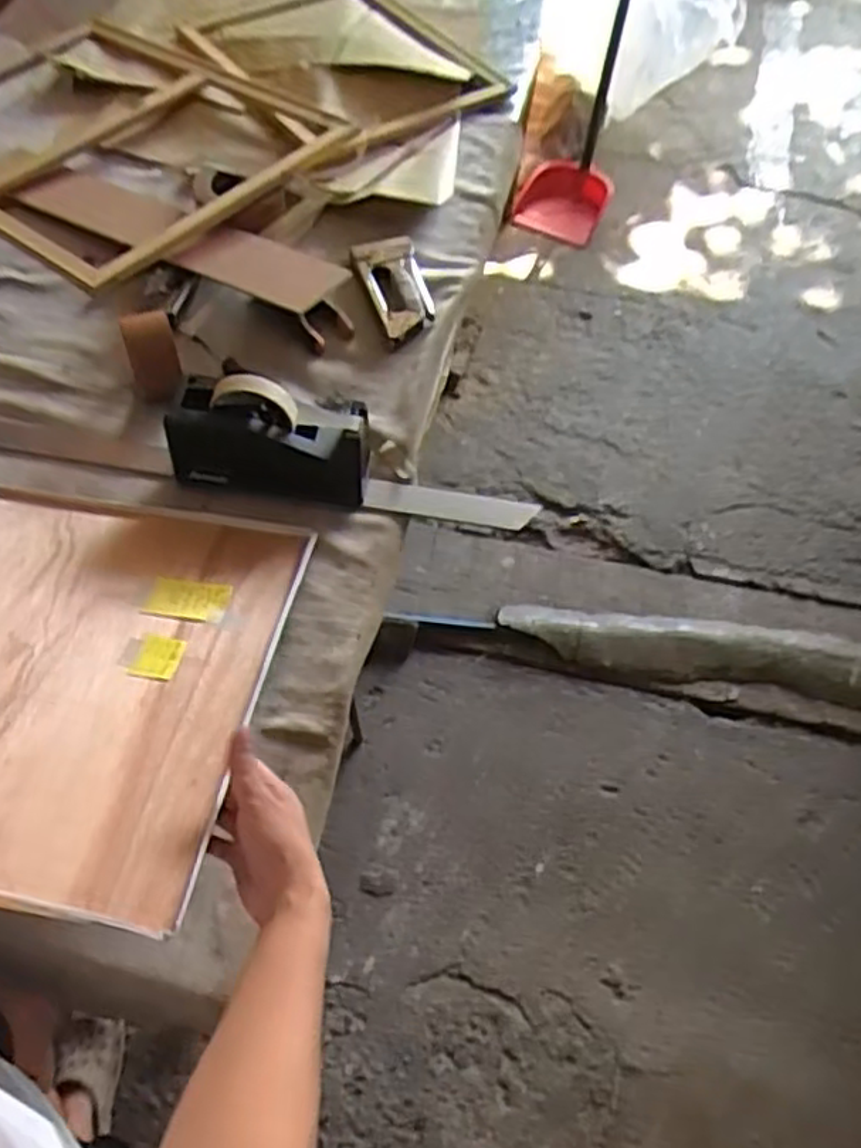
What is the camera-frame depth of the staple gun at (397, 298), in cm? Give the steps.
Opposite edges: (370, 242), (407, 342)
Actual size across the line of sight: about 13.1 cm
Size in pixels = sqrt((407 - 370)^2 + (342 - 242)^2) = 107 px
Focal length: about 870 px
Depth = focal length * actual size / size in pixels = 870 * 13.1 / 107 = 106.5 cm
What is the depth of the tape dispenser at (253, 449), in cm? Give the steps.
Opposite edges: (162, 420), (369, 453)
Actual size across the line of sight: about 21.2 cm
Size in pixels = sqrt((369 - 162)^2 + (453 - 420)^2) = 210 px
Depth = focal length * actual size / size in pixels = 870 * 21.2 / 210 = 87.8 cm
